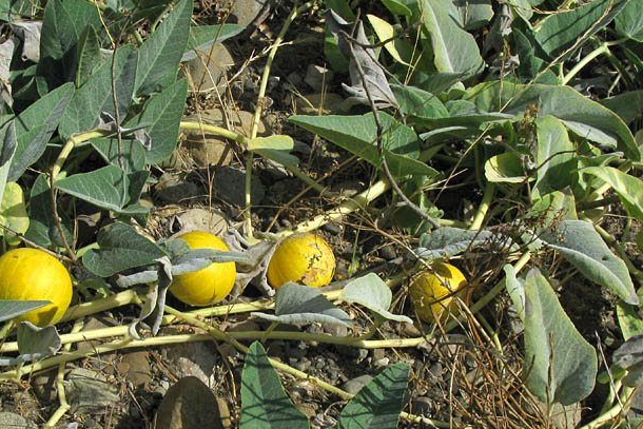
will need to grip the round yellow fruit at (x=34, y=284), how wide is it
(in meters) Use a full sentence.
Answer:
To fit around the round yellow fruit at (x=34, y=284), the fingers should spread 0.083 m.
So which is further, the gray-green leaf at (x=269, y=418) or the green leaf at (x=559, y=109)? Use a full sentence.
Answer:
Of the gray-green leaf at (x=269, y=418) and the green leaf at (x=559, y=109), the one with the larger depth is the green leaf.
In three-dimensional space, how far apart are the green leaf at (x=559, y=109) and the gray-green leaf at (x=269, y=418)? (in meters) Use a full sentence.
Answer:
In the real scene, the green leaf at (x=559, y=109) and the gray-green leaf at (x=269, y=418) are separated by 0.521 m, point to point.
